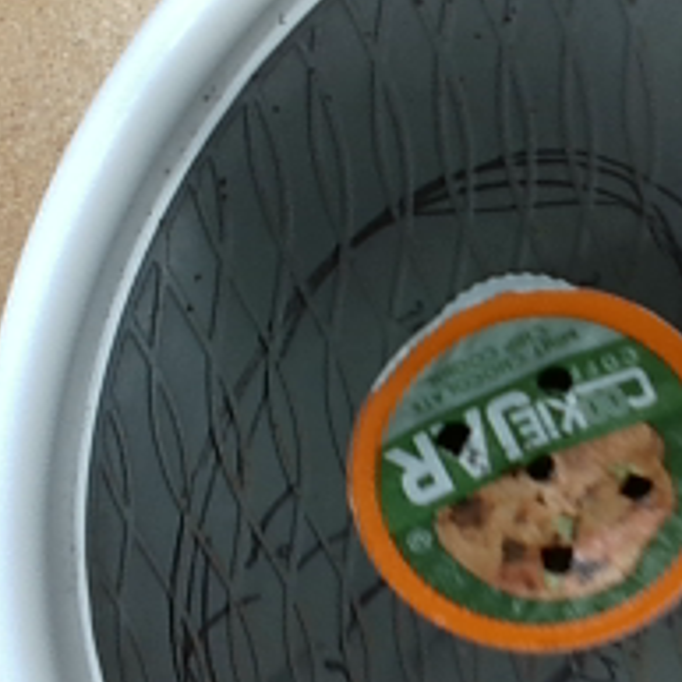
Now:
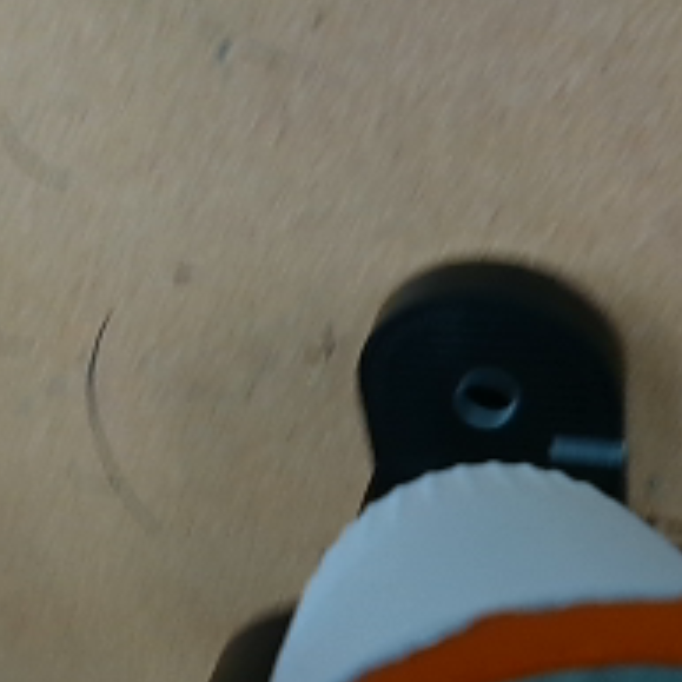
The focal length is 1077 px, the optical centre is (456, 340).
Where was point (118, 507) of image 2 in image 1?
out of view
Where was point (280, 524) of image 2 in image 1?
out of view
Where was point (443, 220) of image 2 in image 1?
out of view
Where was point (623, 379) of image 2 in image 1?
out of view
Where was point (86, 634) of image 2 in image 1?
out of view
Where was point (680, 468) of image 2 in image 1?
out of view
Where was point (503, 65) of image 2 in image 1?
out of view
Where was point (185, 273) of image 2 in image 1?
out of view
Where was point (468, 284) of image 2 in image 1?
out of view
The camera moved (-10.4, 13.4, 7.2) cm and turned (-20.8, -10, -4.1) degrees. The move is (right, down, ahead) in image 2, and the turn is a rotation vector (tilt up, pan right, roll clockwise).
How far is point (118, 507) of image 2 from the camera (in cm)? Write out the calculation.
In image 1: out of view, so can't triangulate
Depth ~ 62.1 cm
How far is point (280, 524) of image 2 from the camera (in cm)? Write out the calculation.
In image 1: out of view, so can't triangulate
Depth ~ 60.2 cm
